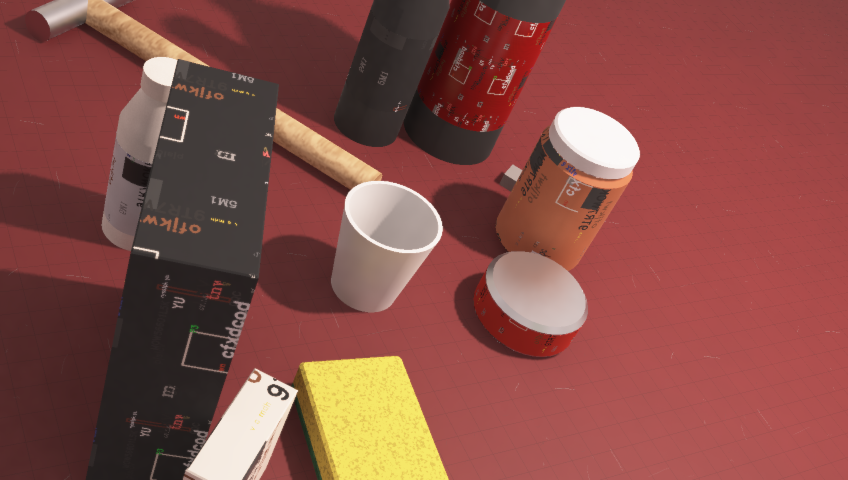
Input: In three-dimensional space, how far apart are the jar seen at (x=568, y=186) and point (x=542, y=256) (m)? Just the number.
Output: 0.062
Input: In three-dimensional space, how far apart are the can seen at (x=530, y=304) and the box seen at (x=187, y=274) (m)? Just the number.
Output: 0.350
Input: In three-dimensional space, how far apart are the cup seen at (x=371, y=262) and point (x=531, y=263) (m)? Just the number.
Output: 0.151
